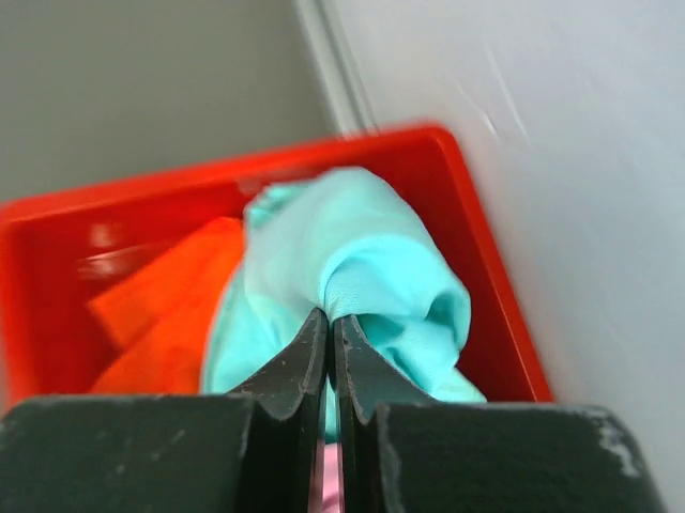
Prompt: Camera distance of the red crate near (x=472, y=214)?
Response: About 28.9 centimetres from the camera.

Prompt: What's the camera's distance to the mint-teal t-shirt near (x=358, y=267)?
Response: About 15.1 centimetres from the camera.

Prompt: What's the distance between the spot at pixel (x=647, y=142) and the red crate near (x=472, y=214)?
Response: Straight line: 11.3 centimetres.

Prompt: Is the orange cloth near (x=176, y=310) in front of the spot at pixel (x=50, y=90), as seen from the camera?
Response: Yes

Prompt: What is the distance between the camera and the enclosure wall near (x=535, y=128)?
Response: I'd say 24.7 centimetres.

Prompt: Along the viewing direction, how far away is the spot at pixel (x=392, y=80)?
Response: It's about 38.3 centimetres away.

